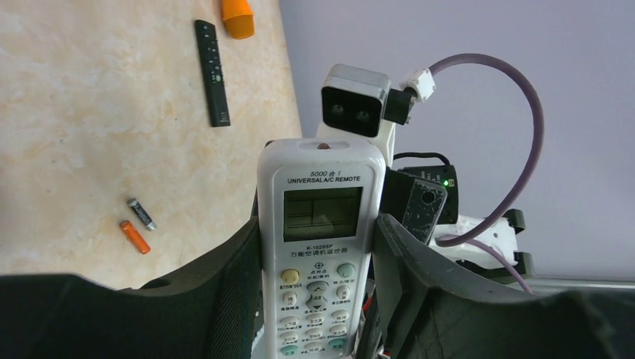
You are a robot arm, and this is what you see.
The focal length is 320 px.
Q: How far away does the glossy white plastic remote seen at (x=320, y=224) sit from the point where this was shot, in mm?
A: ~125mm.
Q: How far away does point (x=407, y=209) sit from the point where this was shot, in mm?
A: ~207mm.
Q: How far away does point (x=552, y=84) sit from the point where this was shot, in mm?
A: ~681mm.
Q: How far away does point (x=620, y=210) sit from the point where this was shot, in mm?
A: ~723mm.
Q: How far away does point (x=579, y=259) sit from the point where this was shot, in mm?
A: ~784mm.
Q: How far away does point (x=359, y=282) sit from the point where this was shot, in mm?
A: ~111mm.
